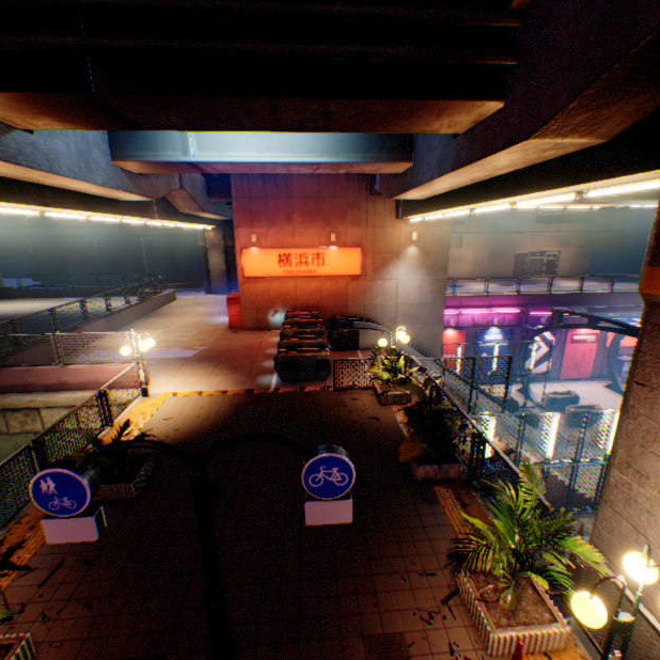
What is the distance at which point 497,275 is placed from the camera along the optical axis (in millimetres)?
46338

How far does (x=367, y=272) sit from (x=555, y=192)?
42.0ft

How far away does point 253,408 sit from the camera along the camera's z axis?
11016 millimetres

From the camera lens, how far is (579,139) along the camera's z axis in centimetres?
567

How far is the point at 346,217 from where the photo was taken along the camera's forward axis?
1906 centimetres

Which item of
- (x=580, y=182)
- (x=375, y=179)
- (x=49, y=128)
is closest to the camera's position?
(x=580, y=182)

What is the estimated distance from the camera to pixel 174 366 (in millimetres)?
14660

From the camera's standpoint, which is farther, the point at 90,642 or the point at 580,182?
the point at 580,182

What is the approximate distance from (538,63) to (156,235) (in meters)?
45.6

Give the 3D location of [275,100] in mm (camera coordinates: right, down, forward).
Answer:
(-980, -4078, 6078)

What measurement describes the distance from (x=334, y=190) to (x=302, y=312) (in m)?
6.93

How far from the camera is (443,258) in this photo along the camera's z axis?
20088 millimetres

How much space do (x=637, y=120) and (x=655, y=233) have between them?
7.80 ft

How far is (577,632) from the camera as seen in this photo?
5.71 meters

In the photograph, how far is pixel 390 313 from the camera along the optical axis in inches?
815

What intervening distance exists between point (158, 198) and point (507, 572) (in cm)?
1604

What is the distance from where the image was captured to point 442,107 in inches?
254

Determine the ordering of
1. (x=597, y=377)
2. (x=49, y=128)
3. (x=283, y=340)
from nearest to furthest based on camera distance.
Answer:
(x=49, y=128)
(x=283, y=340)
(x=597, y=377)

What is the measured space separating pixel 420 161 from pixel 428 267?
33.0 ft

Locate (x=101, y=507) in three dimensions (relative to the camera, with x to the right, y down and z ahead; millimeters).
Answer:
(-2378, 1851, 3570)

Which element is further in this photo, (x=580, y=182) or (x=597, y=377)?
(x=597, y=377)

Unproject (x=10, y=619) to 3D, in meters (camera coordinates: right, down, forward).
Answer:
(-4.24, 3.84, 4.55)

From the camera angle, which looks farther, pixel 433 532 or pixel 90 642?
pixel 433 532
